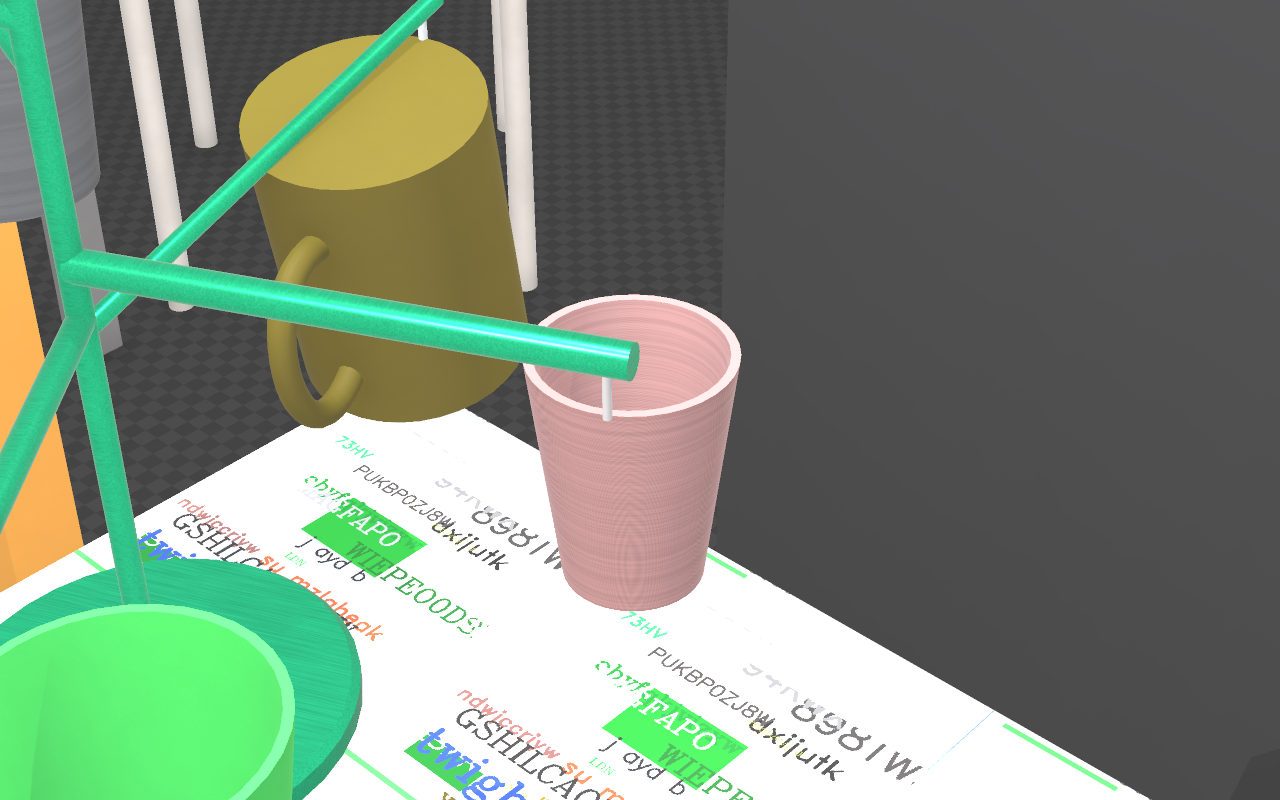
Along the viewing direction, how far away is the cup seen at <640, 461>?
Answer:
60.0 cm
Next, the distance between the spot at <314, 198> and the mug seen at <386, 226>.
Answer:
2.5 cm
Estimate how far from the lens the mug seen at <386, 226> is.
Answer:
67.9 cm
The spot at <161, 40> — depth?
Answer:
281.2 cm
